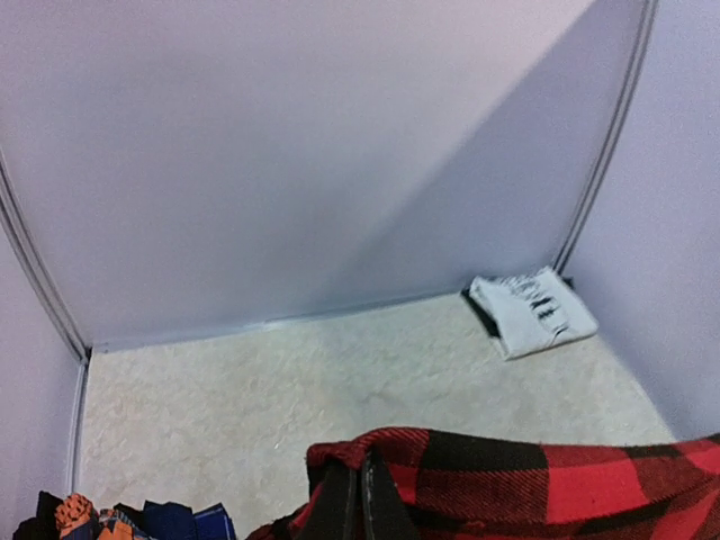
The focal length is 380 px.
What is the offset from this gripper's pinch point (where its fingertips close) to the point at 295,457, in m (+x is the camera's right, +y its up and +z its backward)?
(-0.097, -0.251, -0.452)

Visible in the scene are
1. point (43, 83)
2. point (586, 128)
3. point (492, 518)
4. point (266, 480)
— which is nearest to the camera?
point (492, 518)

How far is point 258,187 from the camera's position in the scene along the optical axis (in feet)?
1.908

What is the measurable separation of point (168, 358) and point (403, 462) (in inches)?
27.34

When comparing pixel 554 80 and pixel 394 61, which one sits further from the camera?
pixel 554 80

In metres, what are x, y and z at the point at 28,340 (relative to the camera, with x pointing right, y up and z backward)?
(-0.553, -0.128, -0.473)

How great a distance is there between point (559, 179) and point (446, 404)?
550 mm

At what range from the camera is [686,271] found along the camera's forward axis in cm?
59.2

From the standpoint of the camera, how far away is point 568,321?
768 millimetres

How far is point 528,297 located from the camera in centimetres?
81.4

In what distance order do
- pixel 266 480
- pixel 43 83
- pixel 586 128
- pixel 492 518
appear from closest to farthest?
pixel 492 518 < pixel 43 83 < pixel 266 480 < pixel 586 128

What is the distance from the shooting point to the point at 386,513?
62 mm

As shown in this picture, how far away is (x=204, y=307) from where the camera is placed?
0.698 meters

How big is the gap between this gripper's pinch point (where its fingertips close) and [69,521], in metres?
0.406

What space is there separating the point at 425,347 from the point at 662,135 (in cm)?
68.1

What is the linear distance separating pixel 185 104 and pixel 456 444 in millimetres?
526

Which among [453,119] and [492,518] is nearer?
[492,518]

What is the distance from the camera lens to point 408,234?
29.09 inches

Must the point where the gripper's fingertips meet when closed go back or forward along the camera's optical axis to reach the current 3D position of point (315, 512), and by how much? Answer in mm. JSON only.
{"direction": "back", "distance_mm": 30}

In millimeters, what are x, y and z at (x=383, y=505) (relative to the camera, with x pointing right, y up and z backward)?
(5, -47, -65)

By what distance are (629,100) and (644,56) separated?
110 mm

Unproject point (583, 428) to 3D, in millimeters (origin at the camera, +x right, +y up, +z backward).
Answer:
(431, -313, -599)

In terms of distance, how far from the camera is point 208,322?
72.3 centimetres

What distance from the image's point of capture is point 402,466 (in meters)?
0.089

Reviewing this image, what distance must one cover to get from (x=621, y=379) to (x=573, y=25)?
736mm

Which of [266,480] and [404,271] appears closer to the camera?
[266,480]

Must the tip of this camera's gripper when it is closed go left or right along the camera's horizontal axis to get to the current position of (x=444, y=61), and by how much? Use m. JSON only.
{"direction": "right", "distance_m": 0.137}
